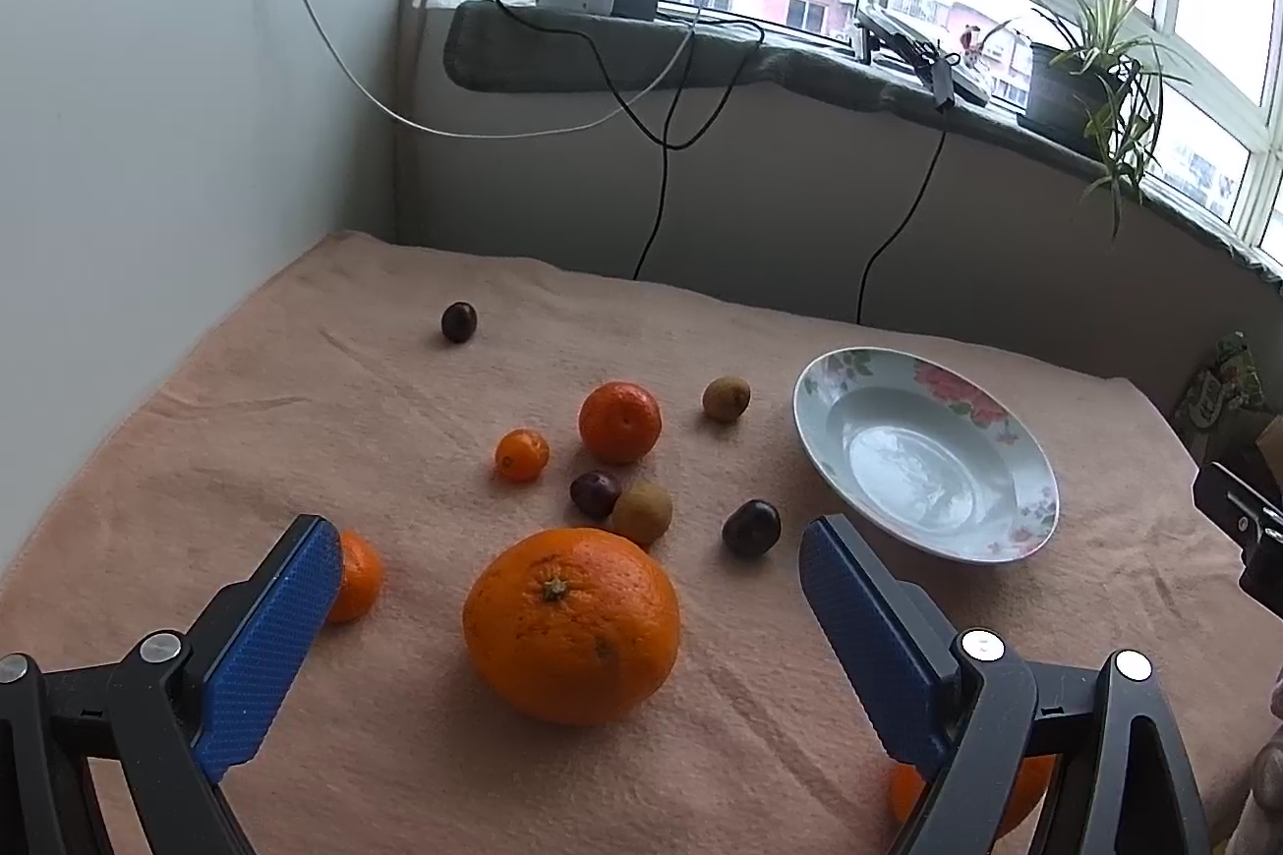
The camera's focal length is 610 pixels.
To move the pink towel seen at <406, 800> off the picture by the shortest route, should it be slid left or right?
left
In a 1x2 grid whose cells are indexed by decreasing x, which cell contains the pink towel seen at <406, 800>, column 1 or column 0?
column 1
